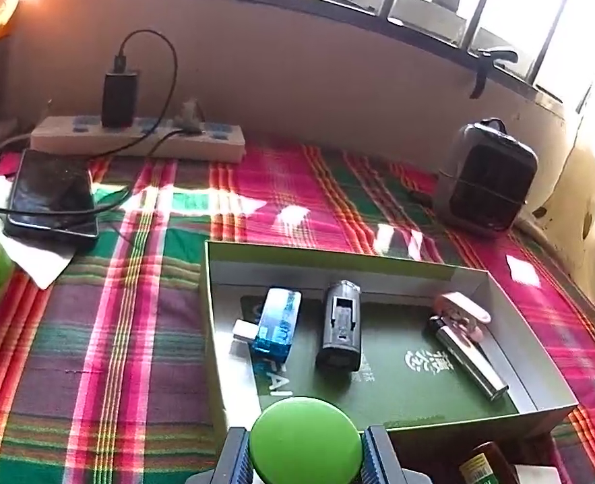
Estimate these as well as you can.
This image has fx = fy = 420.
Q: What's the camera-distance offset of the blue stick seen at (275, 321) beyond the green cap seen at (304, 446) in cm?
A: 14.2 centimetres.
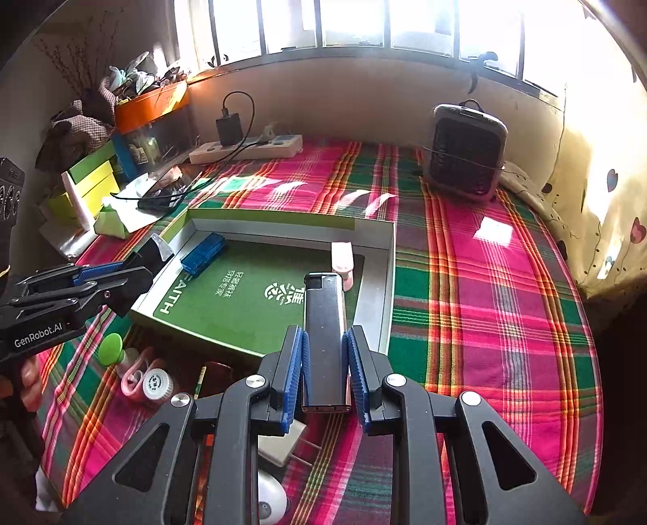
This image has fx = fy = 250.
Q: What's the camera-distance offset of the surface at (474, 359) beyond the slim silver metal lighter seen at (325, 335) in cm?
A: 4.4 centimetres.
